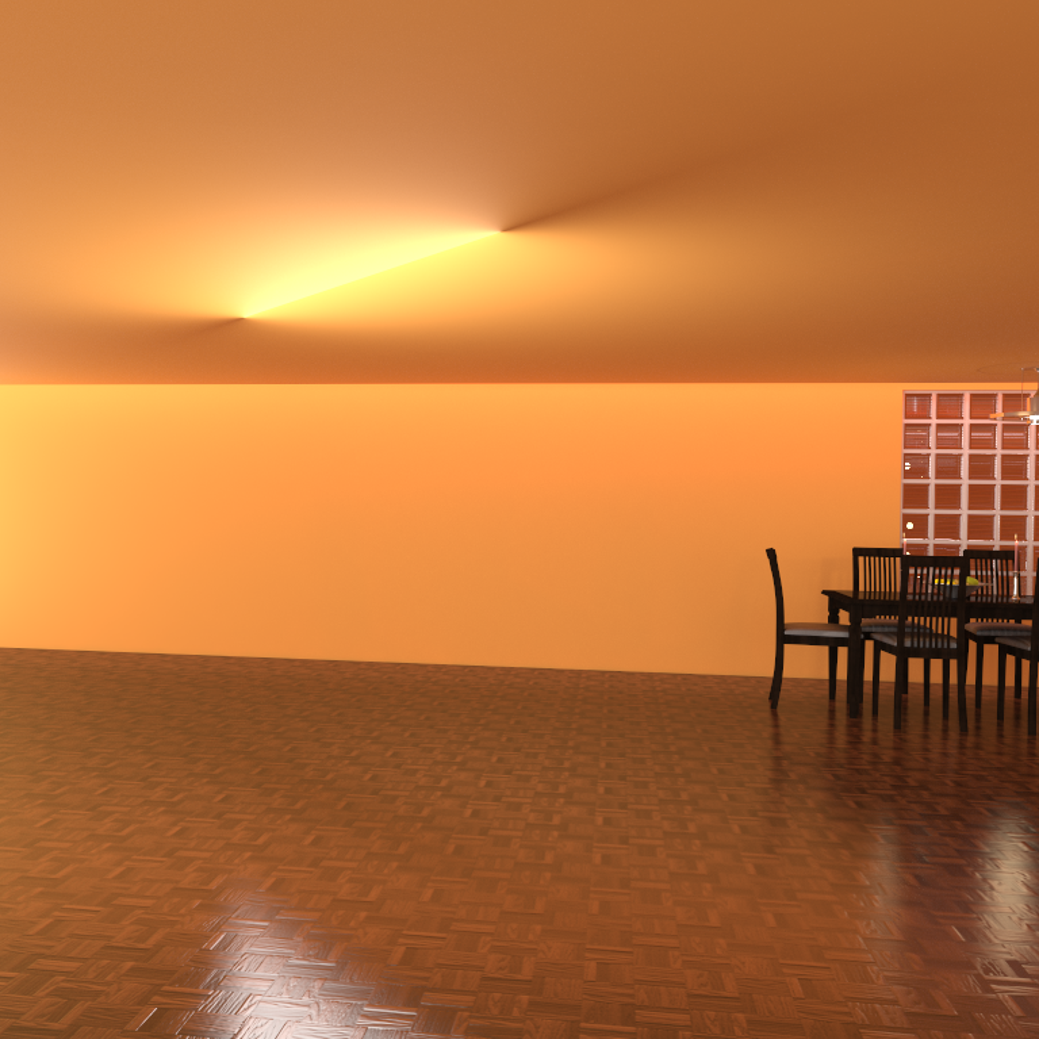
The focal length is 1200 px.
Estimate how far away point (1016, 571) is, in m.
5.92
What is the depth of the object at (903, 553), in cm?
595.0
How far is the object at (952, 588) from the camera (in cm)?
598.7
